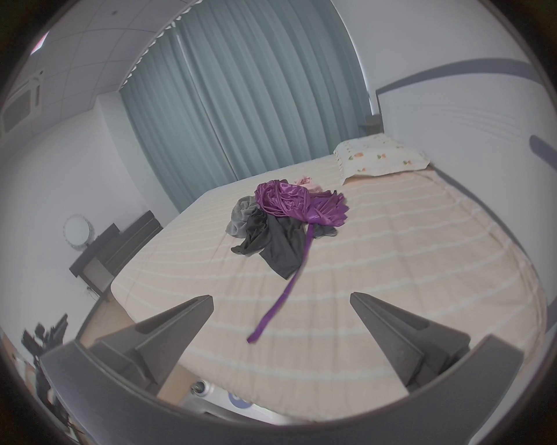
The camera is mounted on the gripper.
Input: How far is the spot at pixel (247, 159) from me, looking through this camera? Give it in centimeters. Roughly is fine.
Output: Approximately 173 cm.
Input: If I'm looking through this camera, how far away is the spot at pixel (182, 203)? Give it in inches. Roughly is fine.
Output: Roughly 98 in.
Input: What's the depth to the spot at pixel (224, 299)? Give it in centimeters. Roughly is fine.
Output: Estimated at 37 cm.
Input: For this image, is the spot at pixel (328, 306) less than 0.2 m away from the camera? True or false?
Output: False.
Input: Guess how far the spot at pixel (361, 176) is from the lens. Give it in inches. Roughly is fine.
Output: The spot at pixel (361, 176) sits about 26 in away.
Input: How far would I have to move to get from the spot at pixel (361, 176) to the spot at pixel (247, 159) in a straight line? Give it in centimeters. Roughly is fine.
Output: They're about 144 cm apart.
